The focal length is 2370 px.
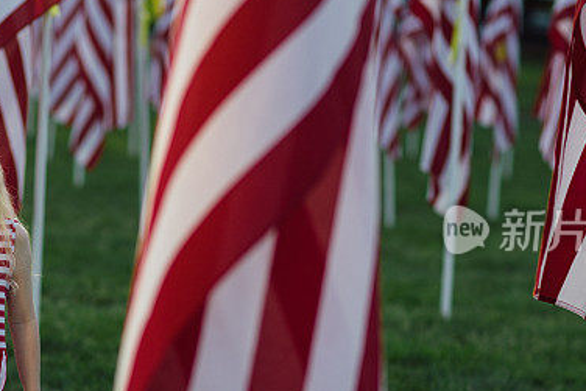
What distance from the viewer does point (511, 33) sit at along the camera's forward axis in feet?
97.6

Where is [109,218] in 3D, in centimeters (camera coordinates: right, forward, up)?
(-193, 2502, -25)

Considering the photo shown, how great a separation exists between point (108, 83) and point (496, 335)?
335 inches

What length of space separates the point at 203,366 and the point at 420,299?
45.5 ft

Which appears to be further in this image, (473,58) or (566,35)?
(566,35)

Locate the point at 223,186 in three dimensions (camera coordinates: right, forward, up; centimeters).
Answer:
(-13, 452, 2)

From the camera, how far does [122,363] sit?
4684mm

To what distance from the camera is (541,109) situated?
2910 centimetres

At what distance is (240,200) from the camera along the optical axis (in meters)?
4.51

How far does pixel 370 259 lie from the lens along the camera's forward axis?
4.62 meters

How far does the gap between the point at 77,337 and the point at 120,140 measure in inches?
1139

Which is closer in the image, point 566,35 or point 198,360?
point 198,360

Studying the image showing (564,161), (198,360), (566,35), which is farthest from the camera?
(566,35)

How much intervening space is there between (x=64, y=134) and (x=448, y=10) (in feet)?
90.4

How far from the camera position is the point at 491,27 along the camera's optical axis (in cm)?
2955

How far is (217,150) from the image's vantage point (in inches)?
179

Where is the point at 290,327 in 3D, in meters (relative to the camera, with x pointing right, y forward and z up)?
(0.00, 4.58, -0.26)

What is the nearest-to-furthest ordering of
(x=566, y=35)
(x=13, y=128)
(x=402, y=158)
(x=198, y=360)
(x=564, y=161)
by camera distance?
(x=198, y=360) → (x=564, y=161) → (x=13, y=128) → (x=566, y=35) → (x=402, y=158)

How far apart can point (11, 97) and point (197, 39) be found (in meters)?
7.28

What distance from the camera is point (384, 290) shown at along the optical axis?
754 inches

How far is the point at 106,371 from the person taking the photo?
13045 mm

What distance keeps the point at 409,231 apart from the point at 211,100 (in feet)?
69.0
